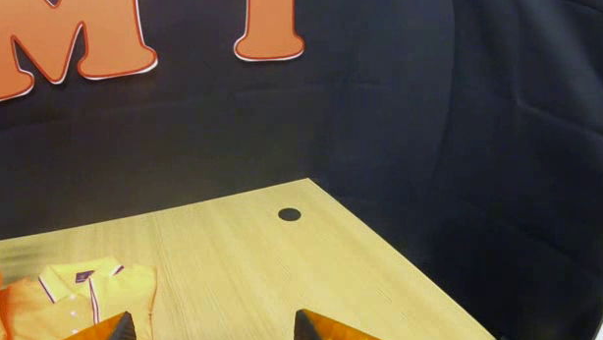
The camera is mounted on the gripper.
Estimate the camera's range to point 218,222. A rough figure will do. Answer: 68cm
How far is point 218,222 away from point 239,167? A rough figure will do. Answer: 16cm
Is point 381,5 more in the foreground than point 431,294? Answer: no
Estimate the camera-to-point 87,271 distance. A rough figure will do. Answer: 47cm
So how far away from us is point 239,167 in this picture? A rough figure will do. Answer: 75cm
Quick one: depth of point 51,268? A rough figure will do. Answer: 44cm
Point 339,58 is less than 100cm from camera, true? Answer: yes
